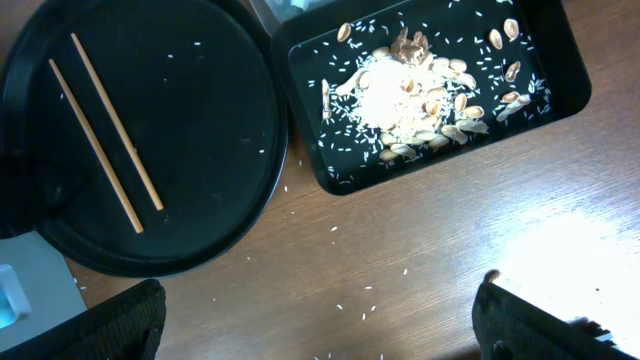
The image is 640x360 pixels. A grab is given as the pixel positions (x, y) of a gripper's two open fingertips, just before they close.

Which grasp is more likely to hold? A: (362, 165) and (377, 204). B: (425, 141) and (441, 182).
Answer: B

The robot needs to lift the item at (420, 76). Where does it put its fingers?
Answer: [[432, 146], [443, 172]]

